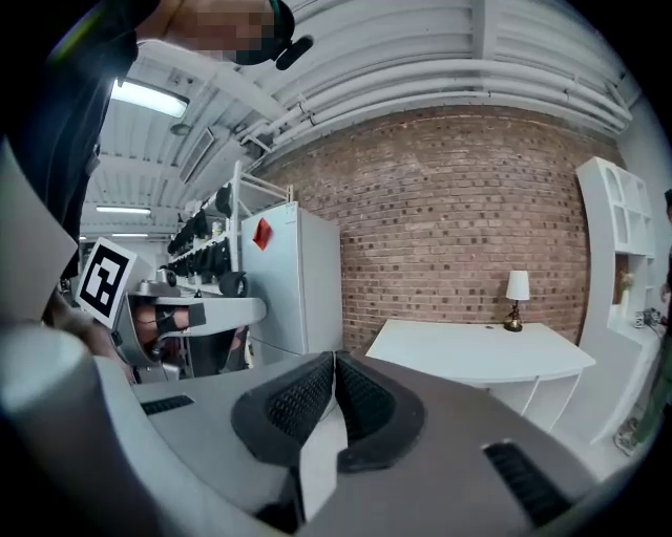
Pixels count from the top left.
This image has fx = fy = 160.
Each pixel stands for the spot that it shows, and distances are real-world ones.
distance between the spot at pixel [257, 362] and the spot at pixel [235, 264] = 74.3 centimetres
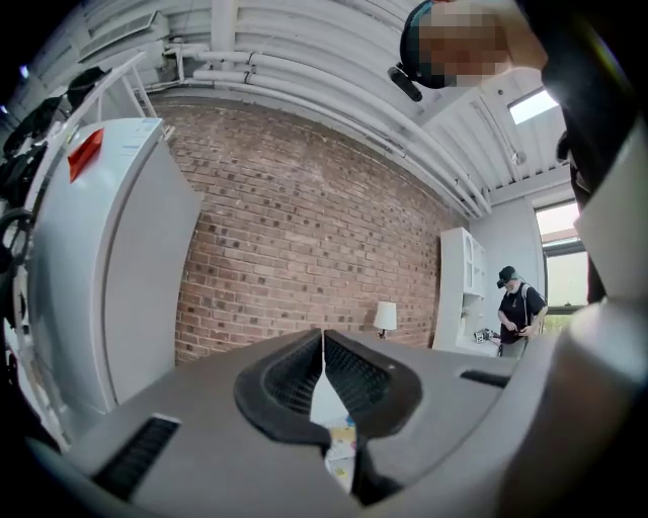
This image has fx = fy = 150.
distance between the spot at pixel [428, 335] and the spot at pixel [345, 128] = 225.7 centimetres
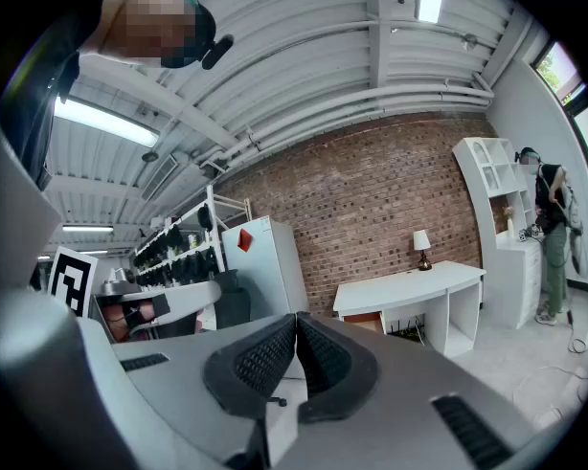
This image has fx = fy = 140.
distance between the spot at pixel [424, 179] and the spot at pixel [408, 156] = 31.7 centimetres
